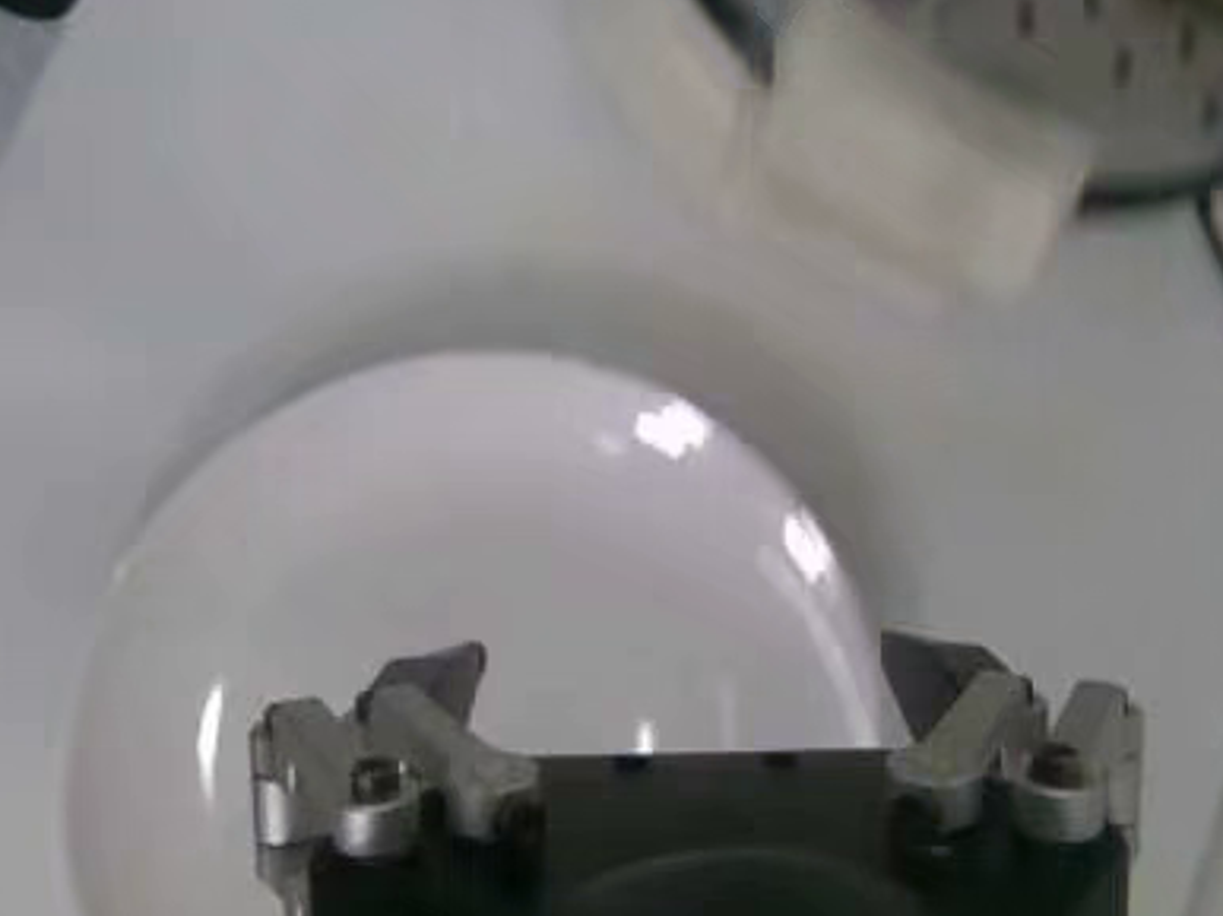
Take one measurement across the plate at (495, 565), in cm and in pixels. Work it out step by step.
Physical size: about 28.7 cm
Edges: (67, 788), (788, 492)
Apparent size = sqrt((788 - 67)^2 + (788 - 492)^2) = 779 px
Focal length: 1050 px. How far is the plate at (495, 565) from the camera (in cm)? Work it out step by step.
Depth = focal length * physical size / apparent size = 1050 * 28.7 / 779 = 38.7 cm
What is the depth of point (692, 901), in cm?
13.5
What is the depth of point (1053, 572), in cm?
47.4
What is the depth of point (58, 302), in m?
0.404
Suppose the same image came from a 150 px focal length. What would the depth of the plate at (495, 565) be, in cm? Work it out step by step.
Depth = focal length * physical size / apparent size = 150 * 28.7 / 779 = 5.5 cm
